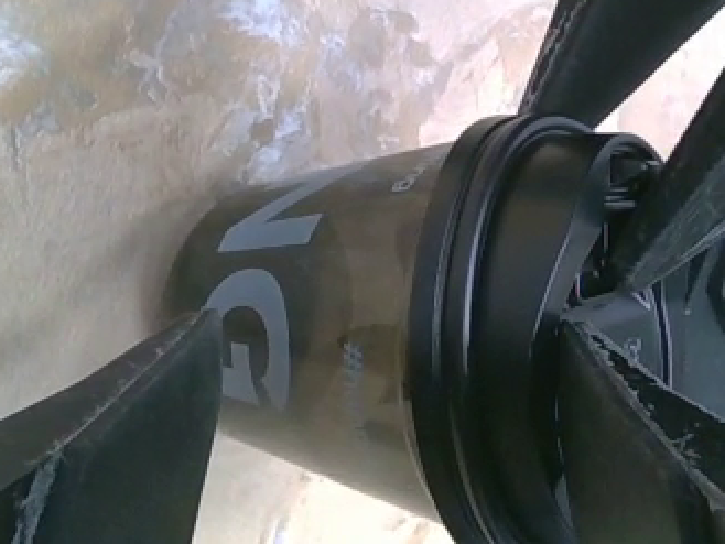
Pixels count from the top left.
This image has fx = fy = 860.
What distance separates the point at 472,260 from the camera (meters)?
0.145

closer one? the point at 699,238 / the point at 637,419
point at 637,419

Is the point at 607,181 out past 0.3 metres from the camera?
No

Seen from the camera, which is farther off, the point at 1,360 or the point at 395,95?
point at 395,95

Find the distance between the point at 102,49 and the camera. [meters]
0.194

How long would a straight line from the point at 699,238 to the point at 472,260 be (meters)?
0.053

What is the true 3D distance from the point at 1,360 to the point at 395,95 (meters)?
0.142

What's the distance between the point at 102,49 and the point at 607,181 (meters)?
0.116

